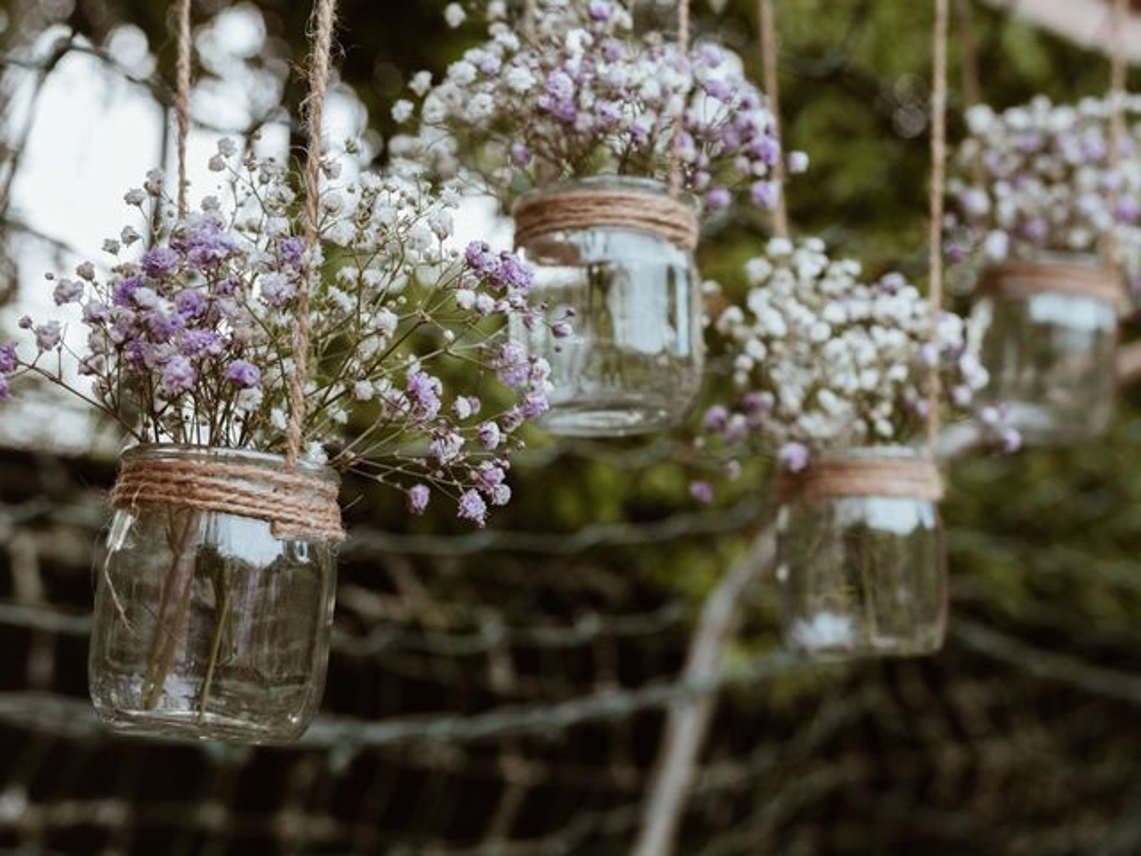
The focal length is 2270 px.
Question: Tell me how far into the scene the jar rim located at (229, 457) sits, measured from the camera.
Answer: about 0.727 m

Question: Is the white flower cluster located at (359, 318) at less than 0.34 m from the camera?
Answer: no

